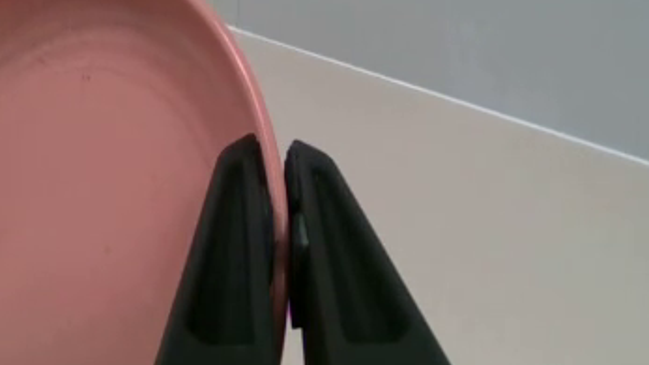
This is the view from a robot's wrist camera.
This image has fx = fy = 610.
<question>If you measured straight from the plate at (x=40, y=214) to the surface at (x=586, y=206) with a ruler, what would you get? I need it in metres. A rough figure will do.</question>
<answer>0.48m</answer>
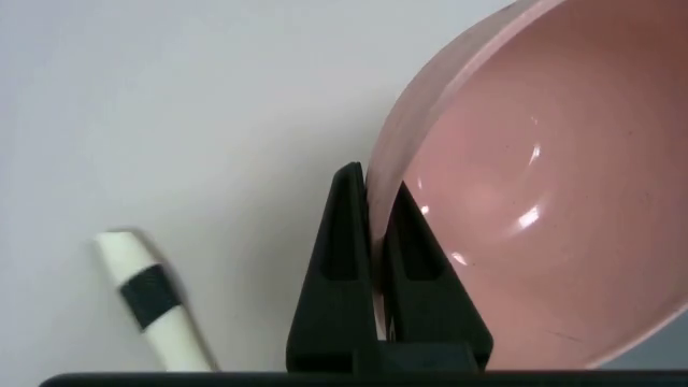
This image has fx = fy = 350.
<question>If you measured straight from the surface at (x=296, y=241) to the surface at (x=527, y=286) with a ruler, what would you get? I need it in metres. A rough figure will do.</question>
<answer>0.13m</answer>
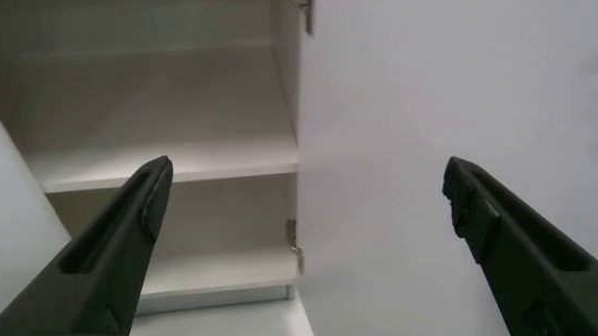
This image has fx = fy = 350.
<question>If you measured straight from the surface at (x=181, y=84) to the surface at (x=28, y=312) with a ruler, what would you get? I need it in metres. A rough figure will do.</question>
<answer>0.67m</answer>
